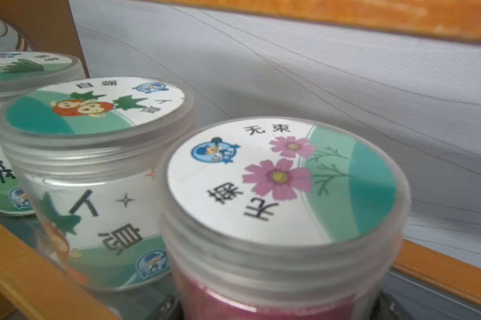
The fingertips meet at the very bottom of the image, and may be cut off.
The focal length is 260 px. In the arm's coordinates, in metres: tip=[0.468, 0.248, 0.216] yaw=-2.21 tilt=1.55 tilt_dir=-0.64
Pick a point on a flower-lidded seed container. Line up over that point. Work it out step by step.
Flower-lidded seed container: pixel (279, 186)
Spot straight below the gripper: (275, 311)
Offset right in the image: about -0.003 m
Offset up in the image: about 0.007 m
Image right, in the arm's axes = (cos(yaw), sin(yaw)) = (cos(-2.21), sin(-2.21)) = (-0.597, -0.803)
Image up, in the arm's axes = (-sin(yaw), cos(yaw)) = (0.803, -0.597)
Move = offset right * image right + offset up * image up = -0.003 * (-0.597, -0.803) + 0.007 * (0.803, -0.597) = (0.007, -0.002) m
New position = tip + move = (0.468, 0.248) + (0.007, -0.002) = (0.475, 0.246) m
Length of the move = sqrt(0.007^2 + (-0.002)^2) = 0.007 m
Lined up before moving (within 0.02 m)? 0.007 < 0.02, so yes
